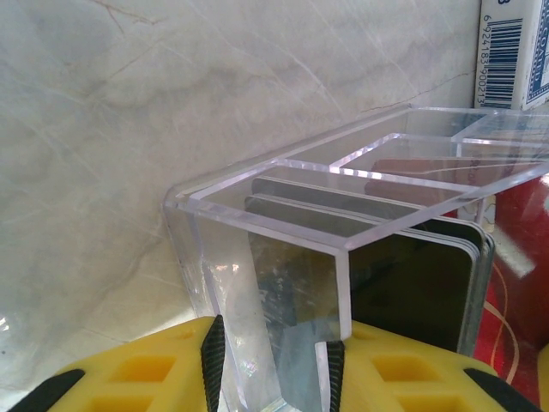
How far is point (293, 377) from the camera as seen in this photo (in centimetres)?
9.5

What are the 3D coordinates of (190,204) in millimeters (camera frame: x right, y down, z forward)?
(-19, -1, 82)

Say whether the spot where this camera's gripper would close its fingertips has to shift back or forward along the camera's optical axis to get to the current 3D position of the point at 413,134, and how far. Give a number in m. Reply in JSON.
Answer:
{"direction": "forward", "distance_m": 0.023}

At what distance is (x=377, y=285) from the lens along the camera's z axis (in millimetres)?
81

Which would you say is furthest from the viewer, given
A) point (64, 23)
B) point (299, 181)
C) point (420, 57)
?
point (420, 57)

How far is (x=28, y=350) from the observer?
7.9 centimetres

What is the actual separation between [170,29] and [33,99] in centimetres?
3.1

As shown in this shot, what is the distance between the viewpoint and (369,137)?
11.2 centimetres

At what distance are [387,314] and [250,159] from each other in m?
0.05

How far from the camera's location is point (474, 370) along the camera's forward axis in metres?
0.06

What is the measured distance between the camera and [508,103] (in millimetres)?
133

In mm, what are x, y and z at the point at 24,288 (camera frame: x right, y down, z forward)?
(-55, 18, 74)

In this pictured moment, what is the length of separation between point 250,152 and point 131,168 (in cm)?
3.2

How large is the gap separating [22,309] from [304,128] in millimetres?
85

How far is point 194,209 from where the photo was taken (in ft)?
0.27

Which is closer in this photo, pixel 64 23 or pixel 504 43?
pixel 64 23

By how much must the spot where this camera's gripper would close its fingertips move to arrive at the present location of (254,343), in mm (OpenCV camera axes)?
(-5, 6, 8)

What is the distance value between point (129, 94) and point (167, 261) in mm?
43

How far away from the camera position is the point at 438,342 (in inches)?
2.90

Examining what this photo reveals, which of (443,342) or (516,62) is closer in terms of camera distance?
(443,342)

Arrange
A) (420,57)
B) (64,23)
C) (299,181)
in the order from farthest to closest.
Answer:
(420,57) → (299,181) → (64,23)

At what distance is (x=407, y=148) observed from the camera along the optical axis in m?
0.11

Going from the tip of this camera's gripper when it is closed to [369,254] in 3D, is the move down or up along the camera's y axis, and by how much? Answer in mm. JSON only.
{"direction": "up", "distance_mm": 24}

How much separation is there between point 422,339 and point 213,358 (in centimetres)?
4.8

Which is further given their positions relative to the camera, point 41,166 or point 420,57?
point 420,57

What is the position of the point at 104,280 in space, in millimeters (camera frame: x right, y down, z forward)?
(-41, 18, 83)

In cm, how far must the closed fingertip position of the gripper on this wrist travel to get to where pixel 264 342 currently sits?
0.8
